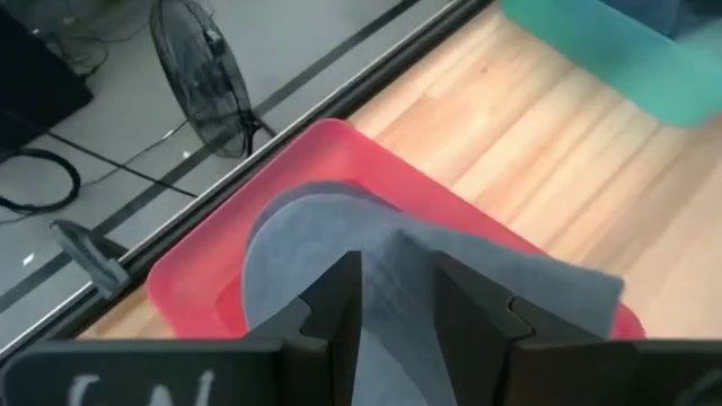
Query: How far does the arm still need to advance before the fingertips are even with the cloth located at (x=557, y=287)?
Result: 5.4 cm ahead.
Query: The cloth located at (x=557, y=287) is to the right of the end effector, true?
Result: yes
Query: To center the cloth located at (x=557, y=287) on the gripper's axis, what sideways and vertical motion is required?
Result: Shift 8.2 cm right and 4.0 cm down.
